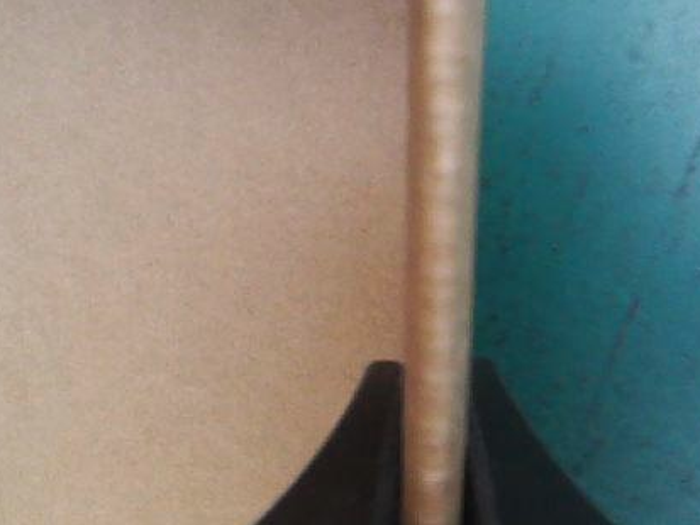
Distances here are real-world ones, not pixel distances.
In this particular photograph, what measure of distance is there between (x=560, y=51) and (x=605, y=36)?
0.043ft

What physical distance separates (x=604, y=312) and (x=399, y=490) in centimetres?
15.7

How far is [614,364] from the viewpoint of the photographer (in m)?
0.23

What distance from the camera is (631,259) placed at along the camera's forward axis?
0.737ft

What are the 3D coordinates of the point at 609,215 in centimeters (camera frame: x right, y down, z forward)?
(7.2, -1.3, 22.7)

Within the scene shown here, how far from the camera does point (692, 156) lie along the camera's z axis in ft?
0.71

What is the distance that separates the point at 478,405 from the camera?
10.4 cm

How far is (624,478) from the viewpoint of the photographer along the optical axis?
9.03 inches

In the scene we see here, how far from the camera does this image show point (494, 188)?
0.24 meters

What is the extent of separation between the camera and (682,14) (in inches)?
8.45

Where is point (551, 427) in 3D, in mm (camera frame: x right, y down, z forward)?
(57, 47, 238)

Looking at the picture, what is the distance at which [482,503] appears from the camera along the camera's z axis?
8.3 centimetres

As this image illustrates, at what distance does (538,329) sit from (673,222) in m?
0.05

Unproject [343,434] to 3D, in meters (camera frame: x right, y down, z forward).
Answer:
(-0.001, 0.020, 0.098)

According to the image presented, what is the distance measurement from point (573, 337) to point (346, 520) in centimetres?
16.5

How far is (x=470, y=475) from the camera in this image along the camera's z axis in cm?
8.9
